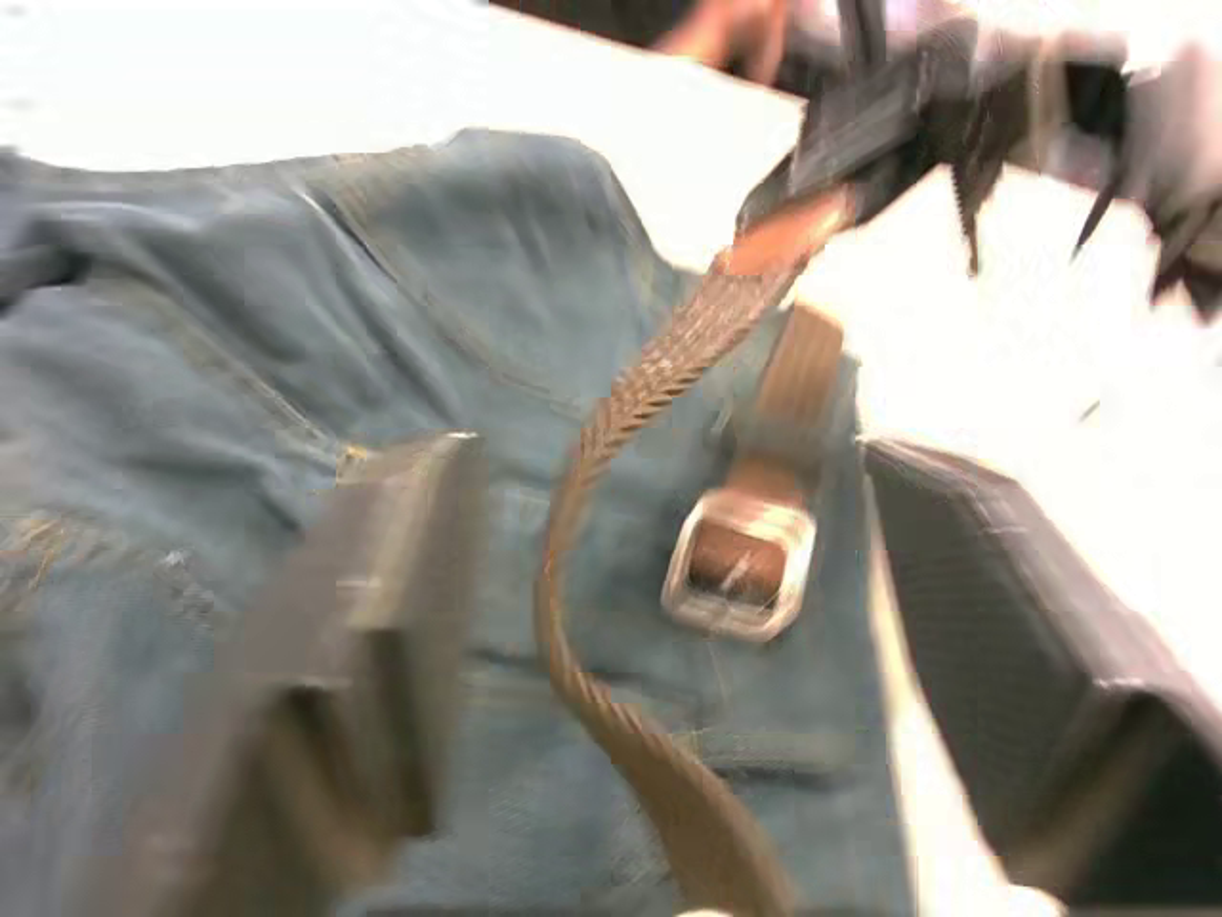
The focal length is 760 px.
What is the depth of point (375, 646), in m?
0.061
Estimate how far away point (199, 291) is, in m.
0.259
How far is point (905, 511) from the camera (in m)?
0.091
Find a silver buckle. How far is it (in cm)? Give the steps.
Pixel: (774, 524)
Edges: (722, 633), (757, 500)
Span in pixels = √((757 - 722)² + (633 - 500)²) = 138 px
Actual span ≈ 4.8 cm
Distance = focal length × actual span / span in pixels = 760 × 4.8 / 138 = 26.4 cm
